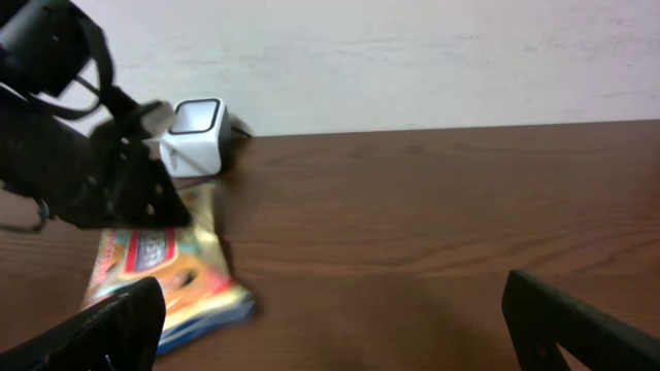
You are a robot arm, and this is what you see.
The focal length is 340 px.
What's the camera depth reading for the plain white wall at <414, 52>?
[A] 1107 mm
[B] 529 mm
B
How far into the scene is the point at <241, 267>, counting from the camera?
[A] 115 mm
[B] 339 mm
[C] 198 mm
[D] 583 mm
B
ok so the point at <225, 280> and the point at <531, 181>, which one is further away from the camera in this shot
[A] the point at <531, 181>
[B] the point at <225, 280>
A
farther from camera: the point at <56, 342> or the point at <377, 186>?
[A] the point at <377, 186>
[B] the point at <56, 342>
A
